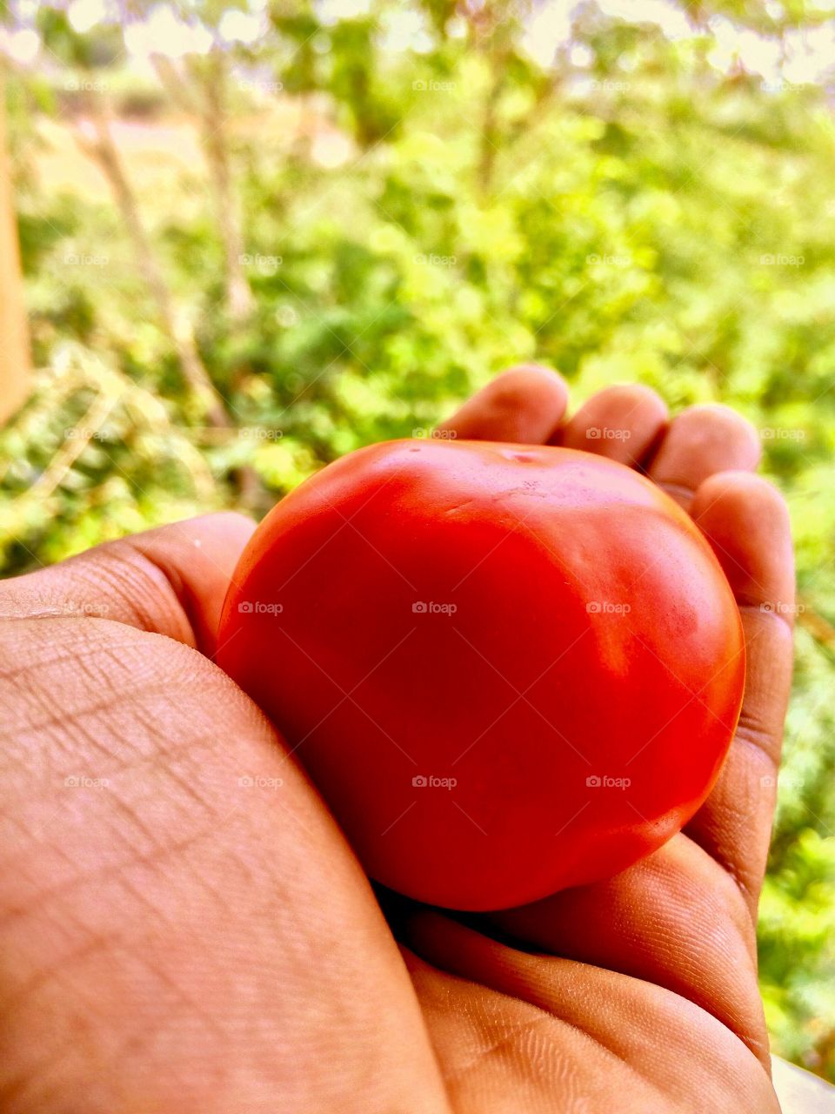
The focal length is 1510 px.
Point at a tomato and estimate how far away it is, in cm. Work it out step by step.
Pixel: (490, 663)
Opposite edges: (245, 552), (722, 761)
Size in the image = sqrt((722 - 245)^2 + (761 - 552)^2) = 521 px
Physical size: about 6.5 cm
Depth = focal length * physical size / size in the image = 1510 * 6.5 / 521 = 18.8 cm
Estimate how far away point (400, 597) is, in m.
0.19
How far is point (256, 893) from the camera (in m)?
0.18
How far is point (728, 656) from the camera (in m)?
0.20
